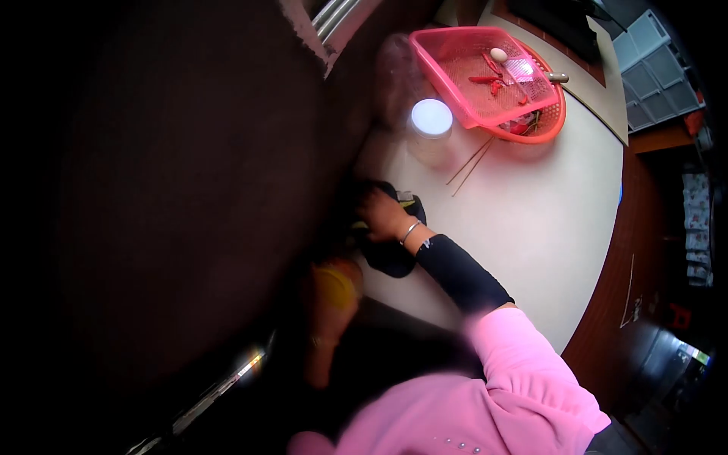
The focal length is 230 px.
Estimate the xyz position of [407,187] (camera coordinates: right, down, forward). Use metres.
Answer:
(0.073, -0.101, 0.514)

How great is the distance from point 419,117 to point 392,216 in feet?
0.638

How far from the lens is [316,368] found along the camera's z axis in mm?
320

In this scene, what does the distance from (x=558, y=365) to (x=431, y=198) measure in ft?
1.388

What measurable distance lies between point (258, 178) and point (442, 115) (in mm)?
302

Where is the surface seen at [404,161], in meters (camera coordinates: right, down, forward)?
(0.068, -0.160, 0.510)

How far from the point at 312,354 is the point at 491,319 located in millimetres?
271

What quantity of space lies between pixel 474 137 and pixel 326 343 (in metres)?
0.531

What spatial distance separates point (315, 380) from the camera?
31.4 centimetres

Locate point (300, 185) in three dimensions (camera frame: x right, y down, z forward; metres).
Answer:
(-0.104, -0.066, 0.313)

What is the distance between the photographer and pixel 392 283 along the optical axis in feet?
1.687

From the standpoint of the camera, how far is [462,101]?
0.310 m

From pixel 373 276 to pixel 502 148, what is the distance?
0.441 metres

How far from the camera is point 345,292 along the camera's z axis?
15.03 inches

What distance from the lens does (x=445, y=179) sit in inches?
19.87

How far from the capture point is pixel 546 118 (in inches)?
16.40

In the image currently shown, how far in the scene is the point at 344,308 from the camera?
0.373 m

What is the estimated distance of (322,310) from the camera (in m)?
0.354
